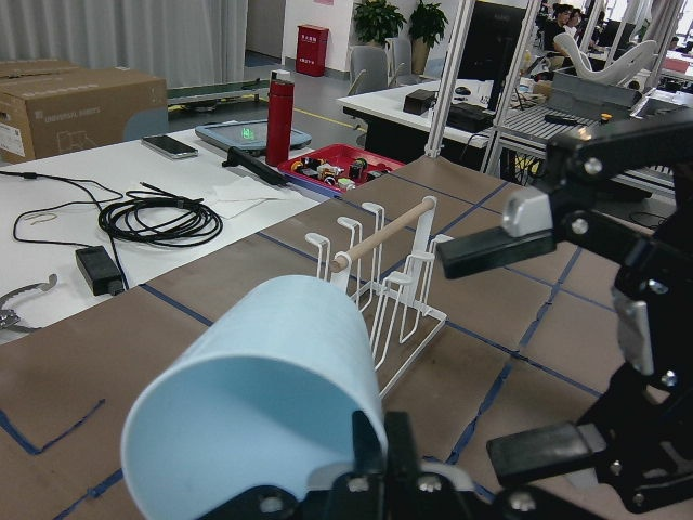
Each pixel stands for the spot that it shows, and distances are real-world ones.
[INFO] measured distance point x=73, y=166 to point x=429, y=433: 106.4 cm
[INFO] closer to camera (point x=350, y=152 vs point x=109, y=402): Point x=109, y=402
[INFO] viewer distance to point x=97, y=403: 51.8 cm
